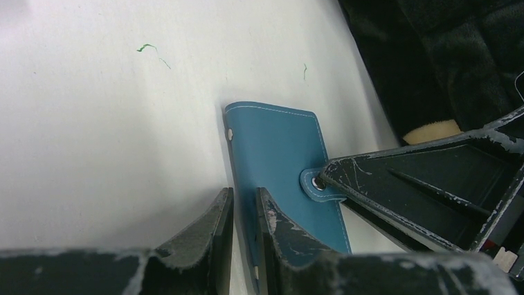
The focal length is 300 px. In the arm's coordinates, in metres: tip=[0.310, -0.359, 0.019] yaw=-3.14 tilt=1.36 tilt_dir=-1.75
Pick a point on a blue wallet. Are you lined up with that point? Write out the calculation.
Blue wallet: pixel (279, 154)
Going straight down, the gripper lands at: (239, 195)
Gap right in the picture ≈ 0.023 m
Gap up in the picture ≈ 0.027 m
Picture right, in the arm's axes = (cos(yaw), sin(yaw)) = (cos(-3.14), sin(-3.14)) = (-1.000, -0.002)
Picture up, in the arm's axes = (-sin(yaw), cos(yaw)) = (0.002, -1.000)
Move = gap right * picture right + gap up * picture up = 0.023 * (-1.000, -0.002) + 0.027 * (0.002, -1.000) = (-0.023, -0.027) m
New position = tip + move = (0.310, -0.359) + (-0.023, -0.027) = (0.287, -0.386) m
Distance to move = sqrt((-0.023)^2 + (-0.027)^2) = 0.035 m
Lined up (within 0.02 m)? 0.035 >= 0.02, so no
